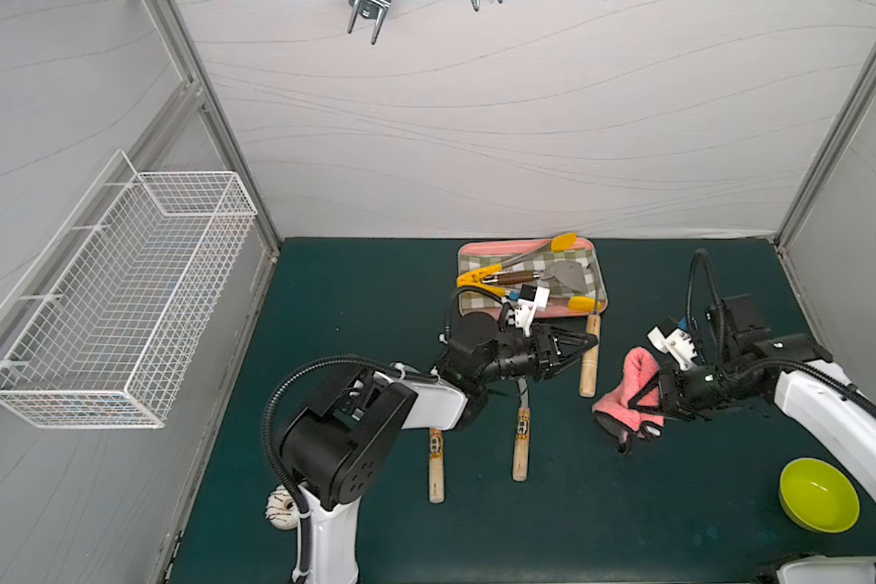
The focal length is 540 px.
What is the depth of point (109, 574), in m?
0.74
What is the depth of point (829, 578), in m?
0.58
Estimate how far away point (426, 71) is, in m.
0.96
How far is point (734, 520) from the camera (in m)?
0.85
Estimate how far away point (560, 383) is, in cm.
81.7
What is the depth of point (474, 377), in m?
0.75
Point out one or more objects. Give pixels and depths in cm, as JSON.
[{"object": "white wire basket", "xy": [108, 327], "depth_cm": 69.3}]
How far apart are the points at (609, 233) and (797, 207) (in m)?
0.41
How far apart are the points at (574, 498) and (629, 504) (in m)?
0.09
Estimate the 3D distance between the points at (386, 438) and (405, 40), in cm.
68.5
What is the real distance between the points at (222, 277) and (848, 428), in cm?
76.0
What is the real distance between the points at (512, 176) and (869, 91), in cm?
67.8
